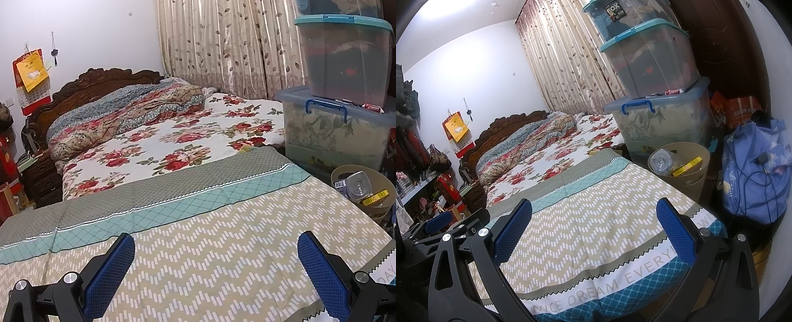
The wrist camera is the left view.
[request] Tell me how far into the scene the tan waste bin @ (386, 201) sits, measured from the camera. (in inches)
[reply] Maybe 14.2 in.
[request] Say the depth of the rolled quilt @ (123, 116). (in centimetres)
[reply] 157.7 cm from the camera.
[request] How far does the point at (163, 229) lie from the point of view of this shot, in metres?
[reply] 0.400 m.
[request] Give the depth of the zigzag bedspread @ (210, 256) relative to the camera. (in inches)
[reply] About 12.7 in.
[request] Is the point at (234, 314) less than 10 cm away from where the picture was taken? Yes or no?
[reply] No.
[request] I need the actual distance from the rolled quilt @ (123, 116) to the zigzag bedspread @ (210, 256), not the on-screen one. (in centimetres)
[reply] Just about 150.4 cm.
